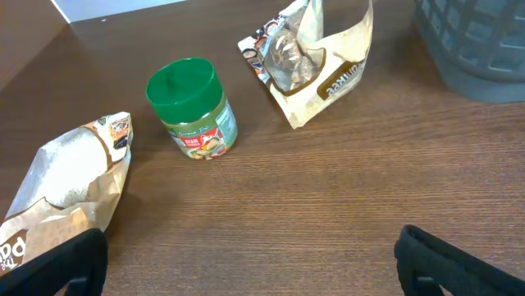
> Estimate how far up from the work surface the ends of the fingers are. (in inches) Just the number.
4.9
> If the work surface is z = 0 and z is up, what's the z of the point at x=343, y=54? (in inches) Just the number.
1.6
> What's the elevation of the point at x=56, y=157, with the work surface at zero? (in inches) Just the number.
1.9
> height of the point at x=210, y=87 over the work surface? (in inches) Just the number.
3.2
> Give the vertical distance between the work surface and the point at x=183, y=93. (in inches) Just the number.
3.2
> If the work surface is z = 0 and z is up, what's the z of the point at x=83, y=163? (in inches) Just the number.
1.3
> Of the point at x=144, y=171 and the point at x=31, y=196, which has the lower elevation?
point at x=144, y=171
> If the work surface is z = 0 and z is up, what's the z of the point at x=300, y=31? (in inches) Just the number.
1.8
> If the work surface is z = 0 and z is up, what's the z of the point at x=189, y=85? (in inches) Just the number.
3.2
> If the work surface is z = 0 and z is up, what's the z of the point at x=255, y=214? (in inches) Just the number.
0.0
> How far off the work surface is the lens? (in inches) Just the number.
8.6
